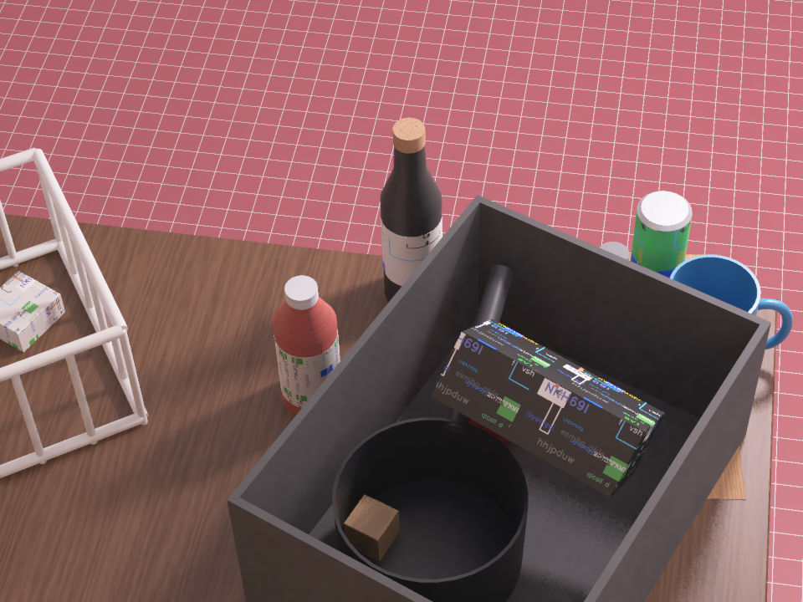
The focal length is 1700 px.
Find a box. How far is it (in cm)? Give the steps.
Location: (547, 405)
Endpoints: (451, 353), (640, 457)
Size in pixels = sqrt((640 - 451)^2 + (457 - 353)^2) = 216 px
Actual size ≈ 18.2 cm
Depth = focal length * actual size / size in pixels = 1700 * 18.2 / 216 = 143.2 cm
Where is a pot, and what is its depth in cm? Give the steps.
Location: (442, 497)
Endpoints: (349, 454), (523, 548)
Size in pixels = sqrt((523 - 349)^2 + (548 - 454)^2) = 198 px
Actual size ≈ 17.5 cm
Depth = focal length * actual size / size in pixels = 1700 * 17.5 / 198 = 150.3 cm
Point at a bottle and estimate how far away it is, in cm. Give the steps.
Location: (408, 207)
Endpoints: (381, 210), (441, 207)
Size in pixels = sqrt((441 - 381)^2 + (210 - 207)^2) = 60 px
Actual size ≈ 5.8 cm
Depth = focal length * actual size / size in pixels = 1700 * 5.8 / 60 = 164.3 cm
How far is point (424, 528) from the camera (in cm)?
155.3
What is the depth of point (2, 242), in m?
1.80
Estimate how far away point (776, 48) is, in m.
2.90
